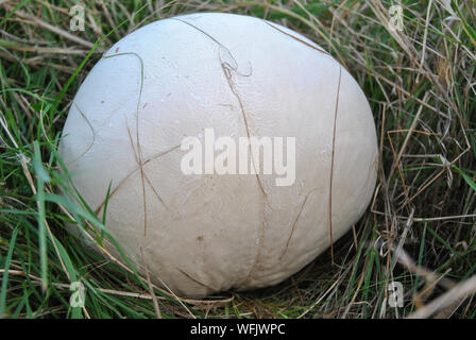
dist the spot at pixel <447, 199> to the giant puffball mushroom at <232, 105>? Report lengths in millimetres.
Roughly 273 millimeters.
depth of the giant puffball mushroom
Report lengths in millimetres.
668 millimeters.
How far away does the spot at pixel <52, 73> sit from the point where this was shot? Report lengths in millimetres.
Looks like 865 millimeters.
the camera and the spot at pixel <401, 75> less than 350 millimeters apart? (yes/no)
no
The spot at pixel <447, 199> is how far from the camera? Report lengths in millimetres.
That's 779 millimeters.
Is the spot at pixel <410, 183> in excess of 1000 millimeters from the lens? (yes/no)
no
